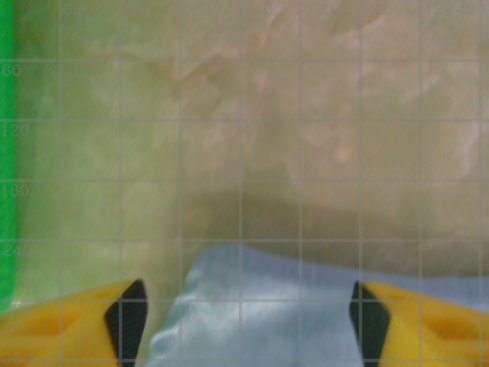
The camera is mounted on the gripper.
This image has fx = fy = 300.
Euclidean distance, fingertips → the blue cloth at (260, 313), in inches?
2.1 inches
